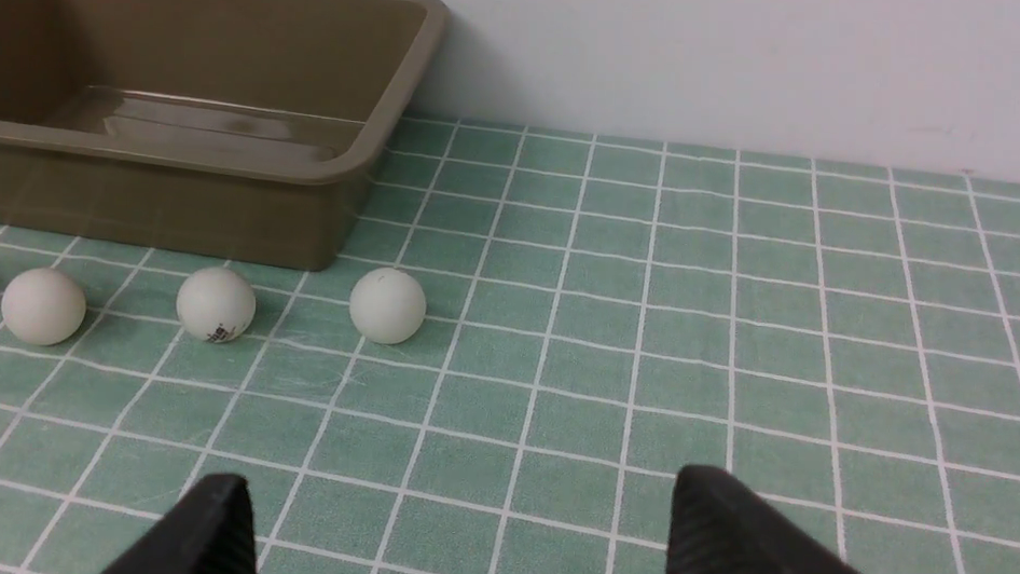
Question: Please work out how wide the white ball at column 386, row 296 is. Give it in centimeters.
Answer: 3.9 cm

Question: Which of the white ball at column 386, row 296 and the box at column 141, row 101 is at the front, depth-wise?
Answer: the white ball

